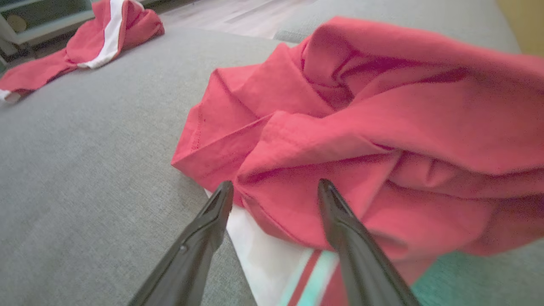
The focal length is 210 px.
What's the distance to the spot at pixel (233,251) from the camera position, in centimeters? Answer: about 12.9 centimeters
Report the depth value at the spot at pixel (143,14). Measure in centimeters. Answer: about 37.9 centimeters
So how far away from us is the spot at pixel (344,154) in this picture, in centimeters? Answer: about 9.4 centimeters
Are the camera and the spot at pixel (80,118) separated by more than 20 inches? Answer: no
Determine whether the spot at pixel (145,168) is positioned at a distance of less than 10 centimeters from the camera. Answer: no
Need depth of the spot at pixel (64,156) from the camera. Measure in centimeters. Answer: about 19.8 centimeters
